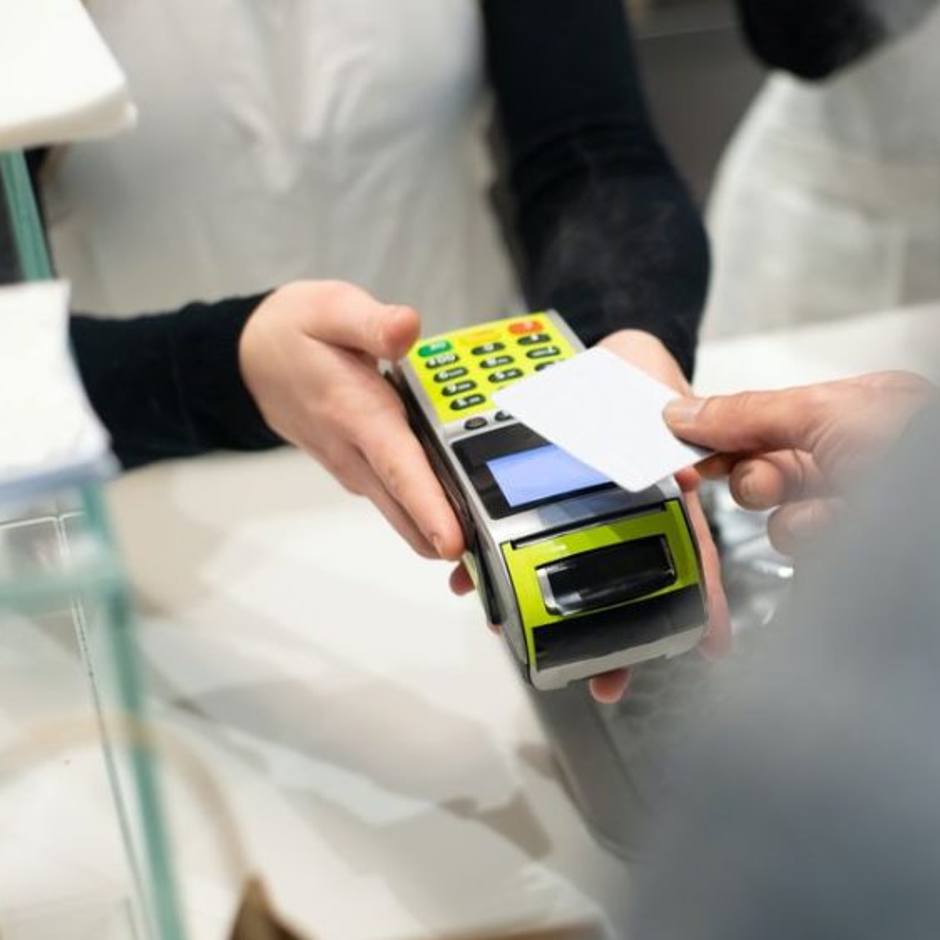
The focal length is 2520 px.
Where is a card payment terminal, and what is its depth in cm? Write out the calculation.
Pixel: (551, 514)
Opposite edges: (437, 337), (643, 658)
Span in the image = sqrt((643 - 437)^2 + (658 - 337)^2) = 381 px
True span ≈ 16.5 cm
Distance = focal length * true span / span in the image = 2520 * 16.5 / 381 = 109.1 cm
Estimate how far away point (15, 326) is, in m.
0.96
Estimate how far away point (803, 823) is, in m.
0.70
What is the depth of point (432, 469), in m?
1.15
